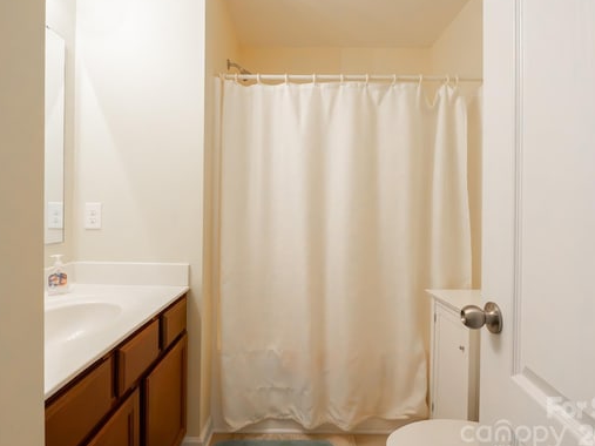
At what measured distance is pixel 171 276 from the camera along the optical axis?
5.78 ft

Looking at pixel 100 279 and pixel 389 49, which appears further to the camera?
pixel 389 49

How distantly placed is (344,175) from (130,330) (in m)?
1.31

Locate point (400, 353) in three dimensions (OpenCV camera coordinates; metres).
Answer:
(0.58, 0.73, 2.02)

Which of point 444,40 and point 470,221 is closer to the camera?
point 470,221

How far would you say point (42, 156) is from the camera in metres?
0.55

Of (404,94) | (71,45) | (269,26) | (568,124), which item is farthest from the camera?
(269,26)

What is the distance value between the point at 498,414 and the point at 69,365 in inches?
37.1

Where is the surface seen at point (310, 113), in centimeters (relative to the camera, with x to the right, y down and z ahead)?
(7, -62, 199)

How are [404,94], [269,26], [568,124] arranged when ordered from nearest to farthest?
[568,124] < [404,94] < [269,26]

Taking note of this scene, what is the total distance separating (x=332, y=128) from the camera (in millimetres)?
2004

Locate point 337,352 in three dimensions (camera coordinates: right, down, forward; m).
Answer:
(0.22, 0.72, 2.01)

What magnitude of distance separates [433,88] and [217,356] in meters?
2.41

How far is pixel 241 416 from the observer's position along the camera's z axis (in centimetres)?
198

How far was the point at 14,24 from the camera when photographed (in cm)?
48

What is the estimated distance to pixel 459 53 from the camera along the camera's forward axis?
2.33 meters

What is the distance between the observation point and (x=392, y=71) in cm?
284

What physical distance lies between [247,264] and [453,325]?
108 cm

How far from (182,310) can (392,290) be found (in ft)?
3.71

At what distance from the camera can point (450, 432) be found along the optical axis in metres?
1.28

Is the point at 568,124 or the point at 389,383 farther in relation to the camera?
the point at 389,383

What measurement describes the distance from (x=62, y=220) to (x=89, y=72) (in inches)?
29.2

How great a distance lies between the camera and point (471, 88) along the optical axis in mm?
2130
